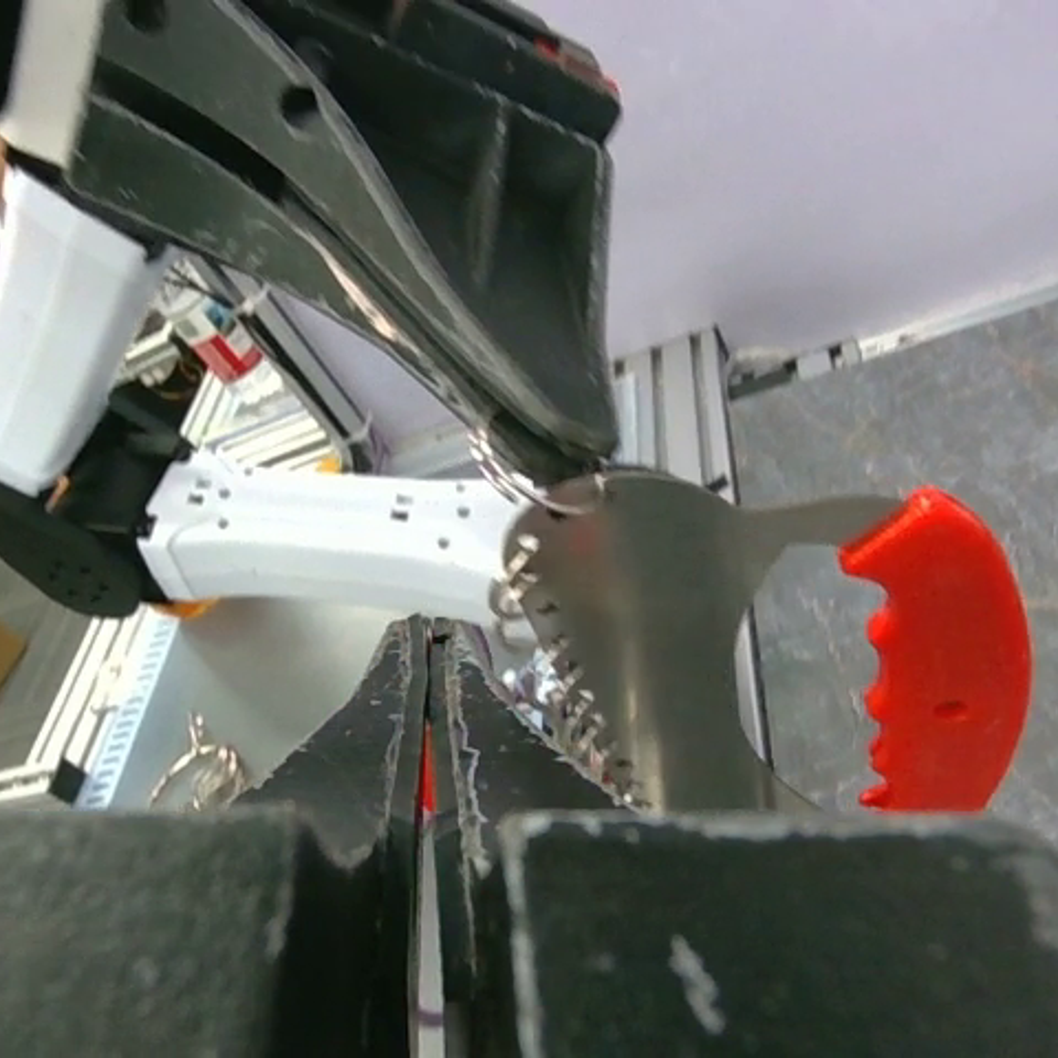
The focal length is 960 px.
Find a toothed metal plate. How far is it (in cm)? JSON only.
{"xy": [649, 640], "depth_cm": 16.5}
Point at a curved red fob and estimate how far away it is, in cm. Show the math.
Position in the image: (944, 653)
Opposite edges: (876, 656), (1029, 642)
Size in pixels = √((1029 − 876)² + (656 − 642)²) = 154 px
Actual size ≈ 2.5 cm
Depth = focal length × actual size ÷ size in pixels = 960 × 2.5 ÷ 154 = 15.6 cm
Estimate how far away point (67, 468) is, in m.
0.453
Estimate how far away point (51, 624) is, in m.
2.652
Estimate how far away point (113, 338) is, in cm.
37.3
